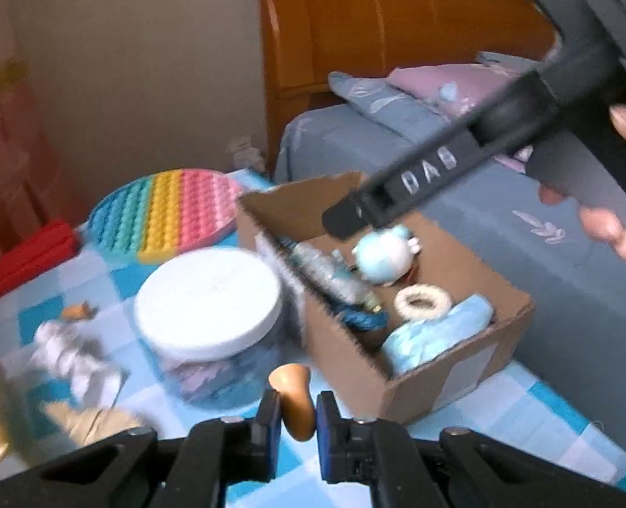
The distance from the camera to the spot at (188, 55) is 1.047 meters.
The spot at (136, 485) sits 0.067 meters from the camera.
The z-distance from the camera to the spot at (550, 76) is 0.111 meters.
